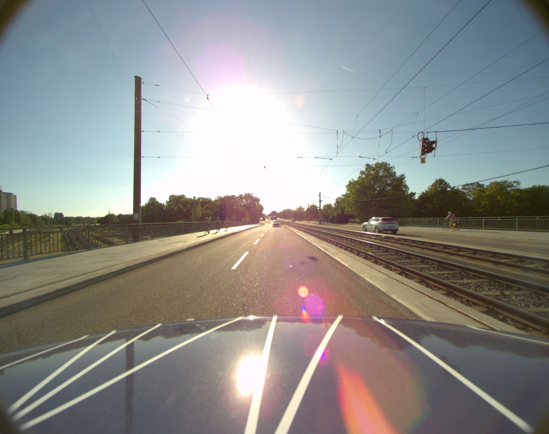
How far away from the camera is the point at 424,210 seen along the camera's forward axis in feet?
165

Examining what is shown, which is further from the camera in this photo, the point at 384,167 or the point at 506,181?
the point at 506,181

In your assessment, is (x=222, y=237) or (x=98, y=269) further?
(x=222, y=237)

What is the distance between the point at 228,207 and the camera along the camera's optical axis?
261 ft

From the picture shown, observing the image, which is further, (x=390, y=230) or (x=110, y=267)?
(x=390, y=230)

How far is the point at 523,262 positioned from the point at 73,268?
14510mm

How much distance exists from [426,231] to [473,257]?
50.9 ft

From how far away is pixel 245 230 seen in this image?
28437 millimetres

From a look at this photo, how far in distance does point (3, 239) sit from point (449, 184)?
68.3 metres

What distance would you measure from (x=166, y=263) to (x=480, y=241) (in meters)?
19.0

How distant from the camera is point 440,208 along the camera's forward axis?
1847 inches

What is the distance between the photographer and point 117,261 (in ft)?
24.5

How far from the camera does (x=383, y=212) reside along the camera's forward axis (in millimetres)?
40029

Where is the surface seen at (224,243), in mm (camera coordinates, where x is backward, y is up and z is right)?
(-13688, -1736, -3612)

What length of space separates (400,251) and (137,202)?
1583 cm

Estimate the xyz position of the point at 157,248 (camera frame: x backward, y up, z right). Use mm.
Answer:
(-10757, -1607, -6575)

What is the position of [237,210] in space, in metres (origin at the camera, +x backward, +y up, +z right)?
(-76.99, 3.27, -15.09)

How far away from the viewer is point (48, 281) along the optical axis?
16.7ft

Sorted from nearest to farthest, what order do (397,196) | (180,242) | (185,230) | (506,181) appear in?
(180,242) < (185,230) < (397,196) < (506,181)

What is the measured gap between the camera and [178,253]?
9282 millimetres

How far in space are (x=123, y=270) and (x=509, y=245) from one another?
61.4 ft

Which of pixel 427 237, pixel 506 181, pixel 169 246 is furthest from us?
pixel 506 181

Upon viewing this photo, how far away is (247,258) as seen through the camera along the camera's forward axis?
8.20m
